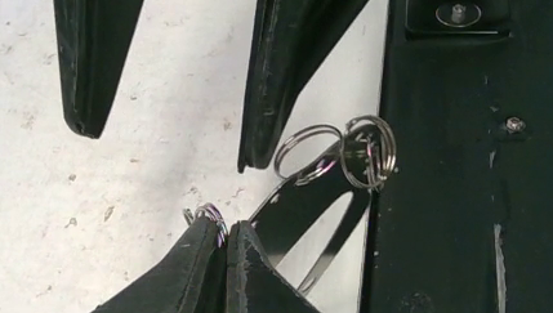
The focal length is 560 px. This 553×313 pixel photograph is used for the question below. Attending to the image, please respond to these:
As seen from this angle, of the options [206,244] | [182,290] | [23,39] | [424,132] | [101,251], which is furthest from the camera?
[23,39]

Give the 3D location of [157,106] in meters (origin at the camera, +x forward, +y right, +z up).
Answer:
(0.398, -0.086, 0.036)

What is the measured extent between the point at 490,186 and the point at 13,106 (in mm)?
344

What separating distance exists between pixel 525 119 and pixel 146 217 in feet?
0.776

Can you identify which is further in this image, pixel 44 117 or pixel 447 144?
pixel 44 117

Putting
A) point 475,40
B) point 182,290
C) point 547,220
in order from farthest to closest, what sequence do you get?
point 475,40
point 547,220
point 182,290

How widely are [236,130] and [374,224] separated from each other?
0.114 metres

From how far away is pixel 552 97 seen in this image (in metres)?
0.352

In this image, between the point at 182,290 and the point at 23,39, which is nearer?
the point at 182,290

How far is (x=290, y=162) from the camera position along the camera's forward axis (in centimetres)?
34.7

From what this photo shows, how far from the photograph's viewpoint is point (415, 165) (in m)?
0.333

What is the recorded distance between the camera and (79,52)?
0.150 m

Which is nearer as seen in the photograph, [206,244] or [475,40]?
[206,244]

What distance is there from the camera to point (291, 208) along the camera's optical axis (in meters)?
0.169

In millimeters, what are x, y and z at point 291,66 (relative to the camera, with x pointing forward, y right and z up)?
(146, 4, 23)

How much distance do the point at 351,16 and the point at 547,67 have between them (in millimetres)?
238

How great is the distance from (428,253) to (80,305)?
19.1cm

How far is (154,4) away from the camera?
0.482m

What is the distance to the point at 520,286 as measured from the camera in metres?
0.277

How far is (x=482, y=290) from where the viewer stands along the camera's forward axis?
27.9 cm

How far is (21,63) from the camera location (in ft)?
1.497

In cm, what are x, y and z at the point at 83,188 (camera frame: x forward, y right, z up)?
(35.6, -12.6, -2.1)
